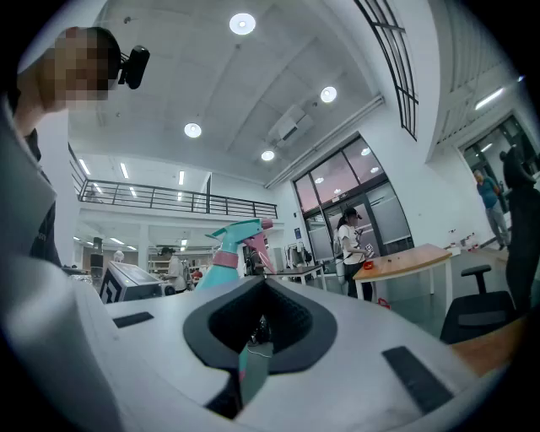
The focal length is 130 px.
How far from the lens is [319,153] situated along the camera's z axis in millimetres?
4141

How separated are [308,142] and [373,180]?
8.406 ft

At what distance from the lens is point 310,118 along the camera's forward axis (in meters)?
3.407

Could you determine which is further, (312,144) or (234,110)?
(312,144)

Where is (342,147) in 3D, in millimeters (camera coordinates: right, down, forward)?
(2596, -2329, 3762)

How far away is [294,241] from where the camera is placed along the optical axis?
4618 mm

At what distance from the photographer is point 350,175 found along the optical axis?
141.03 inches

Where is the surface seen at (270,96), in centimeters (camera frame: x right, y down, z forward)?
(9.0, -332.6, 284.8)

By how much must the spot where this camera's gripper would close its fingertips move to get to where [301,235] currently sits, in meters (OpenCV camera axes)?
(1.234, 0.718, 4.332)

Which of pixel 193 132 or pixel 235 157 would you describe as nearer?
pixel 193 132

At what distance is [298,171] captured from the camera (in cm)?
469.2

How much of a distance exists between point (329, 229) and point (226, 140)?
451.7cm

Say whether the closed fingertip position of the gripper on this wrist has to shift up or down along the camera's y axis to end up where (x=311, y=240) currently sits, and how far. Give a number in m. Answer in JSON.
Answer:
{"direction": "down", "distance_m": 0.882}

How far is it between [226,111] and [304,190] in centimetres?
376.4

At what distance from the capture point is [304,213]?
469.4cm

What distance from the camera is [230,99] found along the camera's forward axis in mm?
2700

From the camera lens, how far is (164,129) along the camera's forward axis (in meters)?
2.786

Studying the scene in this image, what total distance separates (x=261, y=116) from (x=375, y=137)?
3.478 m

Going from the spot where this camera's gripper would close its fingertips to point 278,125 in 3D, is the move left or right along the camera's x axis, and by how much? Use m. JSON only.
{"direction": "right", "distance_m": 0.377}

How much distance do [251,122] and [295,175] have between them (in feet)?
8.182

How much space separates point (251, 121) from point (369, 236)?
4.930m

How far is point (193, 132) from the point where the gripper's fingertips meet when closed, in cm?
439.3

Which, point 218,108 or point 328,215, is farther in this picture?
point 328,215

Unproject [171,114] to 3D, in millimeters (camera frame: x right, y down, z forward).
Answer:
(-2657, -2785, 2496)

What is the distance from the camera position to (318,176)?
4493 millimetres
